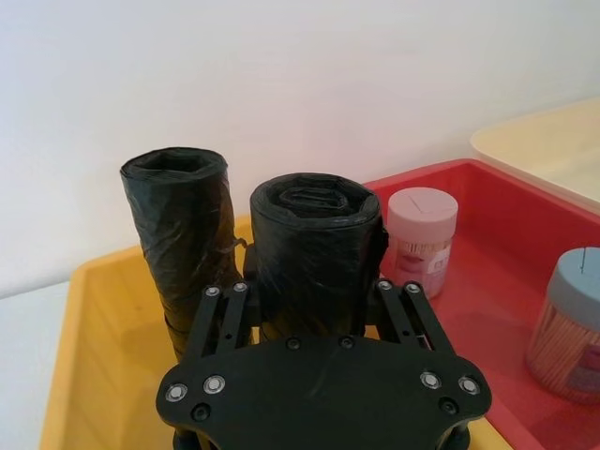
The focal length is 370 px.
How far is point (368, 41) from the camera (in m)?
0.360
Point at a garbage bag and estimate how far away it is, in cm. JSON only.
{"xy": [175, 187], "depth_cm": 16.0}
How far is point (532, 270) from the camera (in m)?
0.331
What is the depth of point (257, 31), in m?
0.309
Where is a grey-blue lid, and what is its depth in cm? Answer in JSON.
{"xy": [574, 288], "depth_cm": 19.8}
